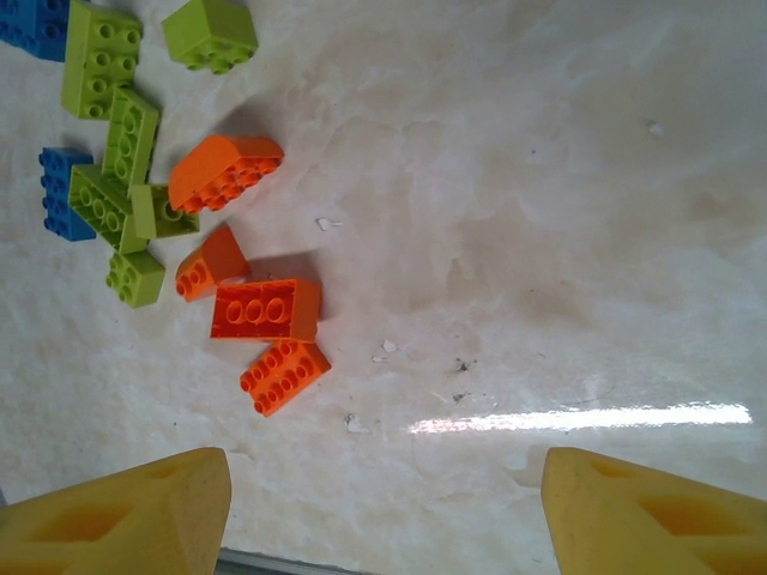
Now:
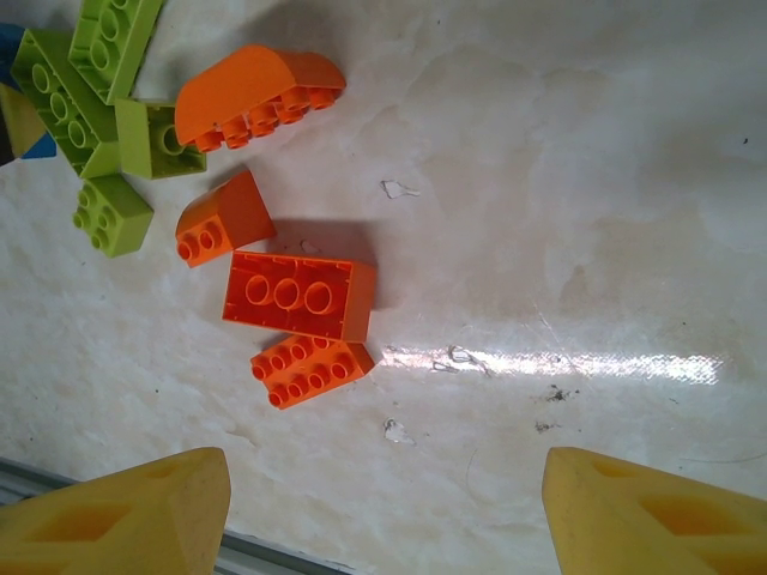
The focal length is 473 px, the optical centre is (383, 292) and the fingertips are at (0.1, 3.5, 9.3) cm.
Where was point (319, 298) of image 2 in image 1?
[276, 310]
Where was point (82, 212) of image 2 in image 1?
[112, 274]
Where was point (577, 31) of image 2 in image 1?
[418, 98]
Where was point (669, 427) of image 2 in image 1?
[544, 378]
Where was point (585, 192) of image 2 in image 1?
[445, 204]
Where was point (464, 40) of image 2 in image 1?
[352, 114]
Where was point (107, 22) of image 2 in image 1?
[123, 144]
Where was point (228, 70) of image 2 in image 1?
[198, 154]
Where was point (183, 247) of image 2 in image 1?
[180, 286]
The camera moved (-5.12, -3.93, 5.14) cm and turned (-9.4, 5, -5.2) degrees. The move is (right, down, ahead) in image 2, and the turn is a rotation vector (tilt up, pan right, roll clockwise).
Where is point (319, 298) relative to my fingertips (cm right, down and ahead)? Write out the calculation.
Match in image 1: (276, 310)
Lens distortion: small
With the camera's turn undone = (276, 310) rotated by (9.4, -5, 5.2) degrees = (233, 220)
Shift in x = 233 - 319 = -86 px
Pixels from centre = 233 - 383 = -150 px
Depth = (focal length × move right - pixels from centre × move ahead) / shift = (473 × (-5.12) - (-150) × 5.14) / (-86) = (-2421.76 - (-771)) / (-86) = -1650.76 / (-86) = 19.2 cm
Right of the camera = (x - centre x) × depth / focal length = (319 - 383) × 19.2 / 473 = -2.6 cm
Down from the camera = (y - centre y) × depth / focal length = (298 - 292) × 19.2 / 473 = 0.2 cm
Offset = (right, down, depth) - fingertips = (-2.6, 0.2, 19.2) - (0.1, 3.5, 9.3) = (-2.7, -3.3, 9.9) cm
Between the fingers? no
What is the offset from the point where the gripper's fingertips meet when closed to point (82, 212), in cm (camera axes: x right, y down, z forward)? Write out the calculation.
Match in image 1: (112, 274)
Lens distortion: small
With the camera's turn undone = (112, 274) rotated by (9.4, -5, 5.2) degrees = (53, 163)
Shift in y = 163 - 212 = -49 px
Pixels from centre = 163 - 292 = -129 px
Depth = (focal length × move down - pixels from centre × move ahead) / shift = (473 × (-3.93) - (-129) × 5.14) / (-49) = (-1858.89 - (-663.06)) / (-49) = -1195.83 / (-49) = 24.4 cm
Right of the camera ≈ -15.7 cm
Down from the camera ≈ -4.2 cm
Offset = (right, down, depth) - fingertips = (-15.7, -4.2, 24.4) - (0.1, 3.5, 9.3) = (-15.8, -7.7, 15.1) cm
Between the fingers? no
